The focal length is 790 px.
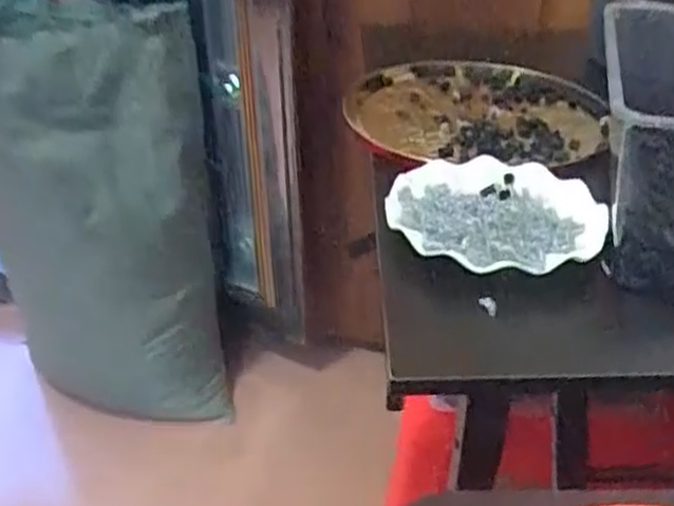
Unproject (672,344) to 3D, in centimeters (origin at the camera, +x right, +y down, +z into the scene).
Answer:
(28.7, 7.8, 65.0)

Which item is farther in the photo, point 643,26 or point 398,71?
point 398,71

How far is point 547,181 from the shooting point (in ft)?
2.36

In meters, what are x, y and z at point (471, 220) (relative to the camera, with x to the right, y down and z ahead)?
(0.110, -0.027, 0.641)

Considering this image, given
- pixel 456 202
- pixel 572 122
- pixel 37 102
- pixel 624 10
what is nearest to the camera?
pixel 456 202

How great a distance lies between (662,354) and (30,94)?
1039 mm

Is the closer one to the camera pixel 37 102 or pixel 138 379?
pixel 37 102

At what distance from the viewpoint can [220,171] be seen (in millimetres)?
1577

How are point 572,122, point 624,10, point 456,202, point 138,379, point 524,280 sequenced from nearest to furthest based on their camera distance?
point 524,280
point 456,202
point 624,10
point 572,122
point 138,379

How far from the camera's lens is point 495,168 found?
0.75 metres

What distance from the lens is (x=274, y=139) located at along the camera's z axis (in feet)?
4.90

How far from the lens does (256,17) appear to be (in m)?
1.25

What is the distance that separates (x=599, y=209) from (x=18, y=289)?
1.31m

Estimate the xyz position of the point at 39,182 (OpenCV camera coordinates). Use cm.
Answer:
(-45.0, -10.5, 128.5)

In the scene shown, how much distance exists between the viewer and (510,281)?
0.62 m

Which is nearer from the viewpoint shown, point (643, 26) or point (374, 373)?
point (643, 26)

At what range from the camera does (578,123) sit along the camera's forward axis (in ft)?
3.03

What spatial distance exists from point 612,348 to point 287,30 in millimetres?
796

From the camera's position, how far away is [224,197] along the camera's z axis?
1.60 metres

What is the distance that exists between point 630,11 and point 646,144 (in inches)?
11.21

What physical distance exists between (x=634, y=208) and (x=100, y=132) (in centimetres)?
109.9

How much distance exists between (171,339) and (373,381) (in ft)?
1.46

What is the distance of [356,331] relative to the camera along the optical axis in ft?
5.70
